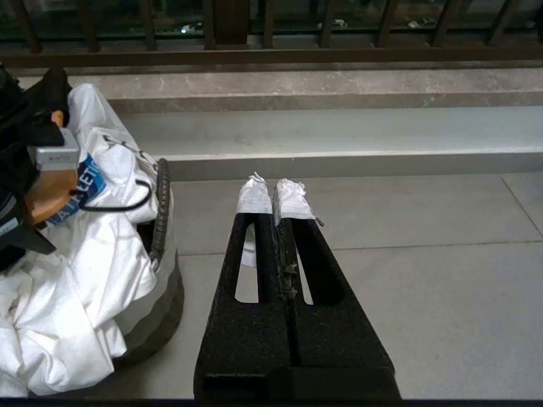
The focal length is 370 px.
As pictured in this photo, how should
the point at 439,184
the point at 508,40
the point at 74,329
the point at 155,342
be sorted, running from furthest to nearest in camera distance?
the point at 439,184
the point at 508,40
the point at 155,342
the point at 74,329

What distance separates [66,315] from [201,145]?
2.000 feet

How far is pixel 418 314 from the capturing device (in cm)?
77.3

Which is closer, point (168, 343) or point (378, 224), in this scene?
point (168, 343)

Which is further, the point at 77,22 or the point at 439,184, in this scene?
the point at 439,184

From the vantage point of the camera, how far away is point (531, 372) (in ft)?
2.37

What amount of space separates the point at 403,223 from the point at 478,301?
229mm

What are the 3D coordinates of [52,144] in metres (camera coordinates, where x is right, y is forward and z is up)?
(-0.198, 0.316, 0.054)

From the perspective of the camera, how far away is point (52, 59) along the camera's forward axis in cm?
75.4

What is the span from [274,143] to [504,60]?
55.3cm

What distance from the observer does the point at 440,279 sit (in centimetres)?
83.2

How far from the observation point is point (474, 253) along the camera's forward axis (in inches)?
34.76

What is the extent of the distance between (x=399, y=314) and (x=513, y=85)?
56.4cm

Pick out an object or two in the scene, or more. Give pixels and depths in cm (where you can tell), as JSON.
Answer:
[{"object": "laundry basket", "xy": [162, 282]}, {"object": "hanger", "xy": [49, 194]}, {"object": "grey floor tiles", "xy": [441, 282], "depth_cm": 82.6}, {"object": "stone sill", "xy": [328, 90], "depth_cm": 81.0}, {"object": "garment", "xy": [62, 294], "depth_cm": 38.3}]

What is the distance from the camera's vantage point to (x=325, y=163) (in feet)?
3.21

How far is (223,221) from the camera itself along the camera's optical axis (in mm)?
896

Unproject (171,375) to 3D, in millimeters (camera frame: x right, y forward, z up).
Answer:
(-186, 669, -319)

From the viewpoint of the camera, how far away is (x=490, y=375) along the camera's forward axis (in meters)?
0.71
